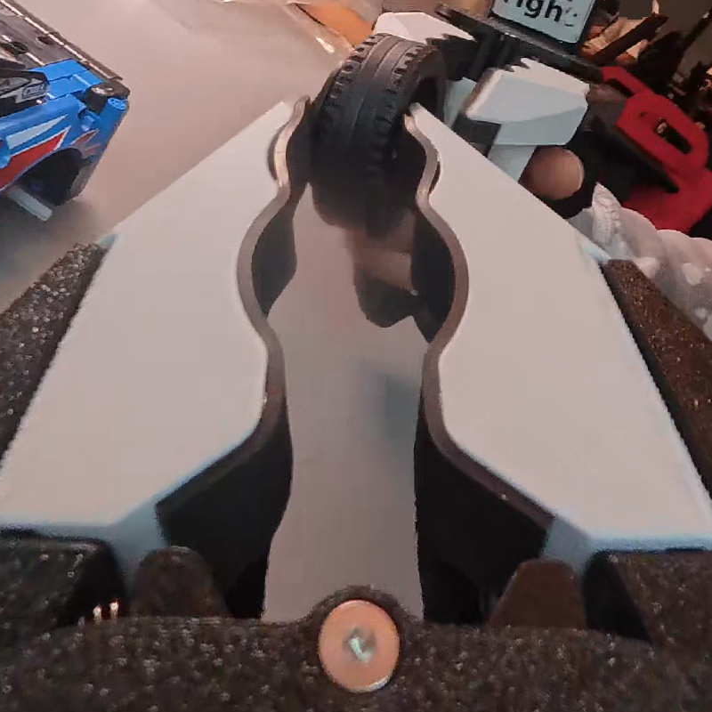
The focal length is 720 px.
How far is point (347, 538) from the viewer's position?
0.260 meters

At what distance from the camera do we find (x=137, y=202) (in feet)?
1.034

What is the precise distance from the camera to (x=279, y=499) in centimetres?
8.2

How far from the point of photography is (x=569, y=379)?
80 millimetres

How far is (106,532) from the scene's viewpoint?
6.8 centimetres

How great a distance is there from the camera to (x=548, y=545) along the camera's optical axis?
0.070 metres

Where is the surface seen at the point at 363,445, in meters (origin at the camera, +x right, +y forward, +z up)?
(0.003, 0.296, -0.031)

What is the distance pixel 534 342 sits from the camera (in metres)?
0.084

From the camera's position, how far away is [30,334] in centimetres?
8.4

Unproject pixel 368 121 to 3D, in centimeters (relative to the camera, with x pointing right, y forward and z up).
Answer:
(0.2, 12.5, 4.3)

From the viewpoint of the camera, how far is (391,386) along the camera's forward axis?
1.093 ft

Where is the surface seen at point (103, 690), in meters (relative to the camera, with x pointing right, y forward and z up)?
(-0.017, 0.056, -0.022)
